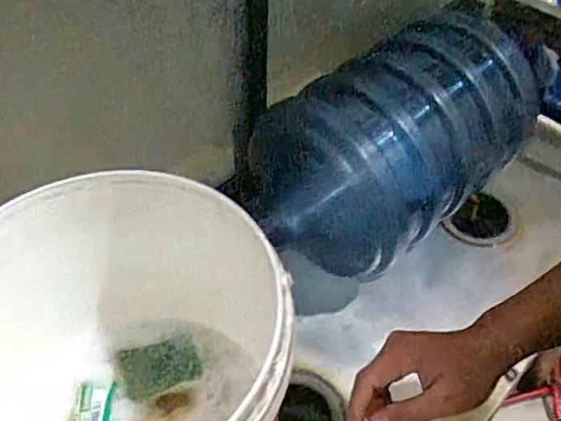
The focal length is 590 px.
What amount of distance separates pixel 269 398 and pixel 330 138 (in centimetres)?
41.6

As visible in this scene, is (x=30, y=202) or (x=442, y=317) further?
(x=442, y=317)

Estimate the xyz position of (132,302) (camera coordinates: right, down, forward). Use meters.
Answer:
(-0.169, 0.105, 0.686)

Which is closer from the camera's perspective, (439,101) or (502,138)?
(439,101)

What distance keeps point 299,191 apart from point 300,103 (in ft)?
0.39

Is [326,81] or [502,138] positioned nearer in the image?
[326,81]

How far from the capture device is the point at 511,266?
2.867 ft

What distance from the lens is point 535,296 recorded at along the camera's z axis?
500 millimetres

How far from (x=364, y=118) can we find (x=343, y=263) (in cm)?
20.8

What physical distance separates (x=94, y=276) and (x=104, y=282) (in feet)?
0.05

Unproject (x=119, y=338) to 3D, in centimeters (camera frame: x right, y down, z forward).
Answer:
(-18.9, 15.1, 70.7)

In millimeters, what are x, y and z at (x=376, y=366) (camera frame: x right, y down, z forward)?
(77, 124, 472)

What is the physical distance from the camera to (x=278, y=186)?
792 mm

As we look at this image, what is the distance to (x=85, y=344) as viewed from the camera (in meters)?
0.69

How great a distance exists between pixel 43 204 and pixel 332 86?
0.38 m

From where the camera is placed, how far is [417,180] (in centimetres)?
85.6

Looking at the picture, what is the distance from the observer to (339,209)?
0.83 metres

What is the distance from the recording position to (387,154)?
0.82 m

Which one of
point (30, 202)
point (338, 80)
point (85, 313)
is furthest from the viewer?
point (338, 80)

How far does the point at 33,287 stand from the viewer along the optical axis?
617 mm

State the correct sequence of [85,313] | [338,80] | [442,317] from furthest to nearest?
[442,317]
[338,80]
[85,313]

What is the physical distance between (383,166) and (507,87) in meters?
0.23

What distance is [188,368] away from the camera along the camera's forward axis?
0.71m
